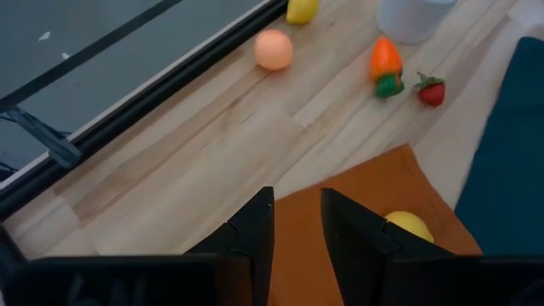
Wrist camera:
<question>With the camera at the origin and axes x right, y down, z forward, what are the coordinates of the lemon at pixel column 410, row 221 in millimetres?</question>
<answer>(146, 70, 292)</answer>
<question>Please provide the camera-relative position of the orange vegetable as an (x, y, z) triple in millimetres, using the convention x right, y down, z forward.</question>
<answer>(151, -127, 366)</answer>
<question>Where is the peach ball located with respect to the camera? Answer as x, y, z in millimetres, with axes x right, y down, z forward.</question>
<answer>(-1, -146, 354)</answer>
